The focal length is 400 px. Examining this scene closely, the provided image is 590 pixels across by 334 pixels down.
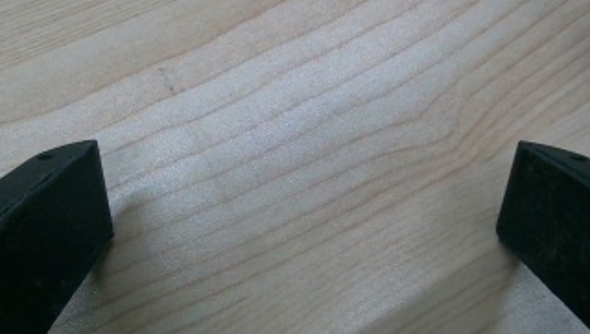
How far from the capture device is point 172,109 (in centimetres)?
10.8

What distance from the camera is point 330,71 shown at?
4.59 inches

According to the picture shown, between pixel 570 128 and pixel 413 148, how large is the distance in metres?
0.05

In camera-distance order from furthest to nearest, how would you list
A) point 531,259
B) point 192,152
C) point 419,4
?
point 419,4 > point 192,152 > point 531,259

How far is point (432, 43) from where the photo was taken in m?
0.12

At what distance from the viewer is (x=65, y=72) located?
4.35 inches

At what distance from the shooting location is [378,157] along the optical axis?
108 millimetres

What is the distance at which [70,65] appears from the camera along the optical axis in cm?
11.1

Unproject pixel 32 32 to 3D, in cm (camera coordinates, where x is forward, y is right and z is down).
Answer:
(11.5, -7.8, -4.0)

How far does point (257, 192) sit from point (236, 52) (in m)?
0.04

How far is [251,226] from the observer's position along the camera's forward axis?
0.10 metres

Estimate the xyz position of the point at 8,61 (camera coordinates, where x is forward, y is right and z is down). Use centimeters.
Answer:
(11.1, -8.2, -3.0)

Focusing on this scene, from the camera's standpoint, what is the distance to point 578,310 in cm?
7.3

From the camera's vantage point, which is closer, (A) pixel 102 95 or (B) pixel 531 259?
(B) pixel 531 259

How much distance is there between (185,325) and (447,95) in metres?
0.09

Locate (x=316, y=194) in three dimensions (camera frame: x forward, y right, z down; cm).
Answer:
(10.3, 0.5, 0.7)

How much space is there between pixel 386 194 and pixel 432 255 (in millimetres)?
19

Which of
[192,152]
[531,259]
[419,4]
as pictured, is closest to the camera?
[531,259]

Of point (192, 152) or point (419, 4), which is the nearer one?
point (192, 152)

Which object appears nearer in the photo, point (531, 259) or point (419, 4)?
point (531, 259)

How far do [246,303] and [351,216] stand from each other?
33 mm

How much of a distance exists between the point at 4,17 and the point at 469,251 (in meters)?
0.15

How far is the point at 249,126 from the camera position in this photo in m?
0.11
